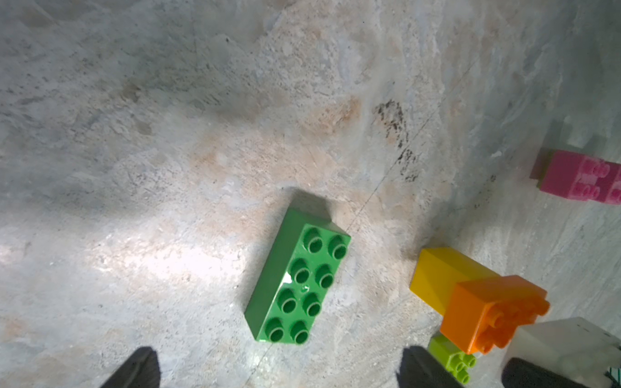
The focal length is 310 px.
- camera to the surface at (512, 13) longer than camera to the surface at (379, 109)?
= Yes.
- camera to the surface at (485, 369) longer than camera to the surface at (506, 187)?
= Yes.
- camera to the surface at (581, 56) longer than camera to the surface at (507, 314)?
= Yes.
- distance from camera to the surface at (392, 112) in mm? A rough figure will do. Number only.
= 179
